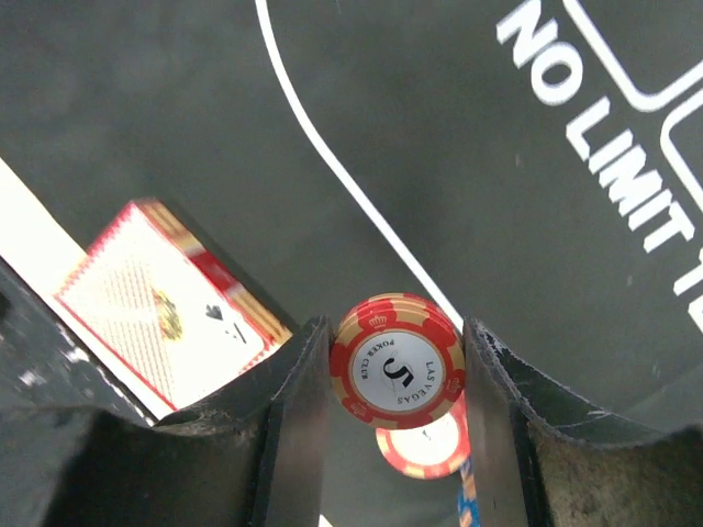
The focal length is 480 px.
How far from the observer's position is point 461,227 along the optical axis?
0.742ft

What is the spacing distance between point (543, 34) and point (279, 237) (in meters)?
0.154

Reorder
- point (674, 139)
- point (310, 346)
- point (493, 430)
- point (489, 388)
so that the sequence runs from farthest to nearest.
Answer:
point (674, 139)
point (310, 346)
point (489, 388)
point (493, 430)

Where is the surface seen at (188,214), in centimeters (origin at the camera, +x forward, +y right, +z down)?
(24.7, -8.0, -2.4)

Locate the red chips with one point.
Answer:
[398, 376]

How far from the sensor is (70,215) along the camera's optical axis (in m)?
0.257

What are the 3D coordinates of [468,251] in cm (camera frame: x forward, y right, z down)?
(22.8, 5.7, -0.6)

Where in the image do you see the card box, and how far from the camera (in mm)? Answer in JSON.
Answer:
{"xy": [165, 312], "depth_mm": 235}

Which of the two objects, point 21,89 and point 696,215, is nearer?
point 696,215

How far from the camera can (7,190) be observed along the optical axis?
0.852ft

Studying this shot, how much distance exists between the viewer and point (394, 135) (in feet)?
0.731

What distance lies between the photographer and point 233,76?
0.230 metres

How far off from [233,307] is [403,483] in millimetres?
187

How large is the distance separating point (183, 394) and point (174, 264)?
0.066m

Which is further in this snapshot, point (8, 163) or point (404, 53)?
point (8, 163)

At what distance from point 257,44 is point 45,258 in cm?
15.7

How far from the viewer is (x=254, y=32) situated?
224 millimetres

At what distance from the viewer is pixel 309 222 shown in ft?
0.780

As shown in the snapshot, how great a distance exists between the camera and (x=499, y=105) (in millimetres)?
212
